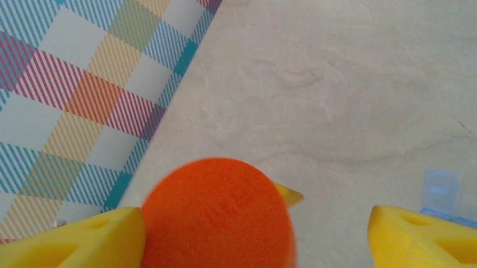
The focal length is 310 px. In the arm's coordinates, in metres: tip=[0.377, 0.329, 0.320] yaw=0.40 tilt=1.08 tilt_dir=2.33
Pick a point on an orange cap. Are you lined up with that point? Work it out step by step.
Orange cap: at (218, 227)
Spot straight below the gripper: (254, 223)
Error right in the picture ≈ -0.009 m
Error up in the picture ≈ -0.001 m
Picture right, in the arm's axes = (cos(yaw), sin(yaw)) = (cos(0.40), sin(0.40)) = (0.921, 0.389)
Picture up, in the arm's axes = (-sin(yaw), cos(yaw)) = (-0.389, 0.921)
Move = error right × picture right + error up × picture up = -0.009 × (0.921, 0.389) + (-0.001) × (-0.389, 0.921) = (-0.008, -0.004) m
Goal = tip + move = (0.377, 0.329) + (-0.008, -0.004) = (0.369, 0.325) m
Length of the move = √((-0.008)² + (-0.004)²) = 0.009 m
Lined up (within 0.02 m)? 0.009 < 0.02, so yes
